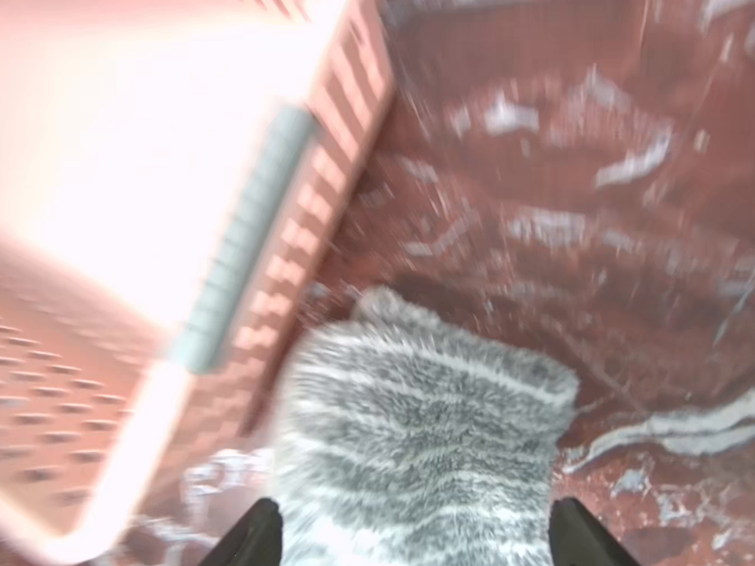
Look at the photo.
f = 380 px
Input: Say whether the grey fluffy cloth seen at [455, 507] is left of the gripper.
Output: No.
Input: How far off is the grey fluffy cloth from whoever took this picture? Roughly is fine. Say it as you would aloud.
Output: Six inches.
